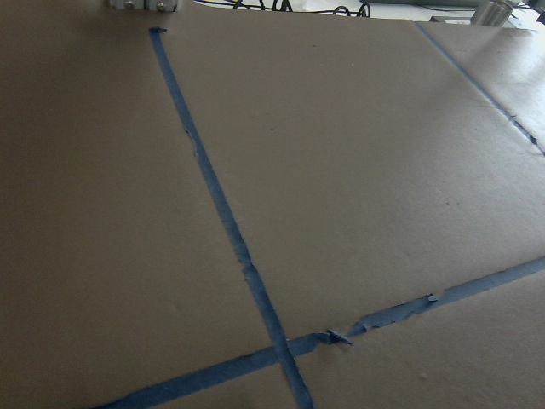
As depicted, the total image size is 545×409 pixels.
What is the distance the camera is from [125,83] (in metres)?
0.350

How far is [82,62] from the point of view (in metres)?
0.352

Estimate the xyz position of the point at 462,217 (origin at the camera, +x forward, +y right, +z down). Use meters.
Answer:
(0.351, 0.169, 0.010)

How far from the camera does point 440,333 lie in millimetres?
272

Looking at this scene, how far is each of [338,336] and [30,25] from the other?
1.261ft

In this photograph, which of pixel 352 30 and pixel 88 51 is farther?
pixel 352 30

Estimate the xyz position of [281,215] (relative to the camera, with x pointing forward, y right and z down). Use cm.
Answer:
(30.2, 0.7, 0.6)

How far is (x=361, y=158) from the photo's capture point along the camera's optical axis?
1.203 feet

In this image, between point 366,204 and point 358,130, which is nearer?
point 366,204

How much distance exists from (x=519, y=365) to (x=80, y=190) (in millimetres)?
325

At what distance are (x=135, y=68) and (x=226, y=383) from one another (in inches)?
11.31

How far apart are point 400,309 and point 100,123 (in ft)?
0.874

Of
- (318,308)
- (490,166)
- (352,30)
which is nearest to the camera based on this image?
(318,308)

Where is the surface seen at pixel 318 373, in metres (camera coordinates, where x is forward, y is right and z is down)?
(0.234, 0.027, 0.098)

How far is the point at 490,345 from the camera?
0.904 feet

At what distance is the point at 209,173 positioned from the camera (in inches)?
12.19

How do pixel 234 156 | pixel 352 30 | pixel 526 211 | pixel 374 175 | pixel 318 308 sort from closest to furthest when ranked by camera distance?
pixel 318 308 < pixel 234 156 < pixel 374 175 < pixel 526 211 < pixel 352 30

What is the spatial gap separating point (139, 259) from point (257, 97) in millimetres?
206

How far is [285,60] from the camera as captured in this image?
44.0cm

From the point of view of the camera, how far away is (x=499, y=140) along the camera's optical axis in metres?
0.450

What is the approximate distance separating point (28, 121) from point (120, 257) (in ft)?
0.457

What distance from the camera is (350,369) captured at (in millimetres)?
240
